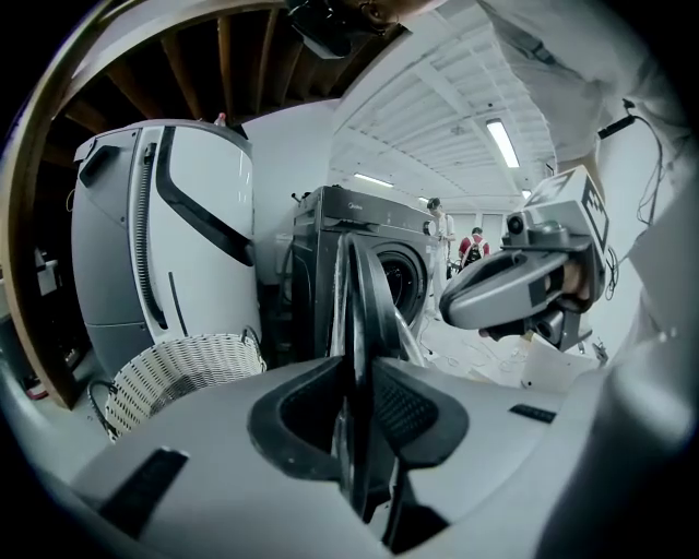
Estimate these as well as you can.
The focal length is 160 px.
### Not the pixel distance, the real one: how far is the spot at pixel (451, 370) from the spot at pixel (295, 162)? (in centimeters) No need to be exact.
263 centimetres

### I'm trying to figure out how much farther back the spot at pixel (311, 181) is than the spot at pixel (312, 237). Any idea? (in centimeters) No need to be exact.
123 centimetres

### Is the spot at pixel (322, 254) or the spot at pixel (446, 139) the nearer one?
The spot at pixel (322, 254)

